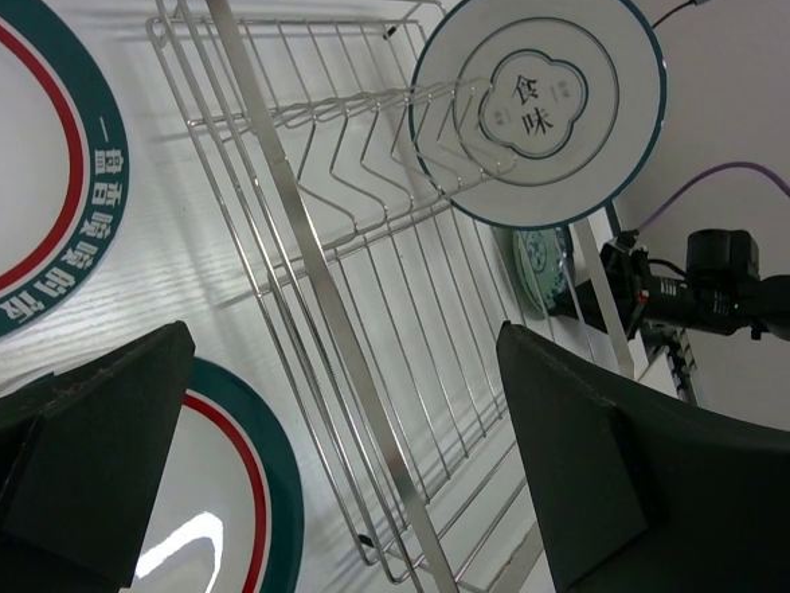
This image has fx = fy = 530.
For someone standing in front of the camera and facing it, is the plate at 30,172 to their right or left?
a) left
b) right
b)
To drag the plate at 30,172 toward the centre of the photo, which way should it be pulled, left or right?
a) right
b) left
a)
